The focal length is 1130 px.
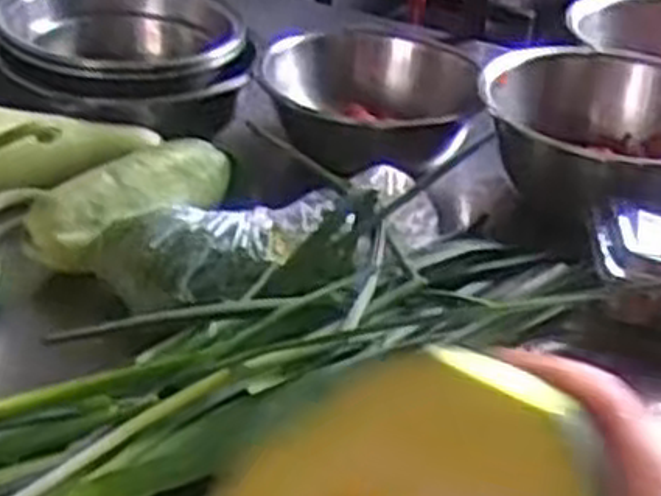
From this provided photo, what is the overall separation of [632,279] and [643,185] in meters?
0.125

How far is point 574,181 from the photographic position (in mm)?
887

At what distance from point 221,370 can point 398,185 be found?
10.89 inches

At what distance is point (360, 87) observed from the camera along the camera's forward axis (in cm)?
112.2

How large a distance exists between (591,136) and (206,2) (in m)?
0.402

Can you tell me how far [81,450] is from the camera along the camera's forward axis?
24.97 inches

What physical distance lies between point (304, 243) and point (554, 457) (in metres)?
0.488

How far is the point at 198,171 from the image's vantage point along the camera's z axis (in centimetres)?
90.3

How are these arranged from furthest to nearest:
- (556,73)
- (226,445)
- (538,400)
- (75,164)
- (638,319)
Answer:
(556,73)
(75,164)
(638,319)
(226,445)
(538,400)

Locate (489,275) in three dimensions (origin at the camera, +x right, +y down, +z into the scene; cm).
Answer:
(11.6, 2.0, 82.2)

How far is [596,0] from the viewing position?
4.132 feet

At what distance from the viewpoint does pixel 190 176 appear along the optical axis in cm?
89.6

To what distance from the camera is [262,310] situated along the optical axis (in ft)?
2.311

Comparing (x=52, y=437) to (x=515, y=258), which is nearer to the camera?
(x=52, y=437)

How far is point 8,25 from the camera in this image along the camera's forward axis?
1.008 metres

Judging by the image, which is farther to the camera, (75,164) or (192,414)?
(75,164)

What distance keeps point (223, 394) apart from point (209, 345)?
4.7 cm

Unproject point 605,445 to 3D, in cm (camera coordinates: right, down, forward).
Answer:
(8.0, 5.7, 32.1)

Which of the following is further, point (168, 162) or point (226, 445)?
point (168, 162)

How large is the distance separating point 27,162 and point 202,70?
21.1 cm

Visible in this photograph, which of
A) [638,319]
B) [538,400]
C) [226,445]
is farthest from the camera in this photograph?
[638,319]

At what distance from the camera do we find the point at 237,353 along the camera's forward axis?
0.682 m

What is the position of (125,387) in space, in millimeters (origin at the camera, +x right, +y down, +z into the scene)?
(-121, 83, 673)
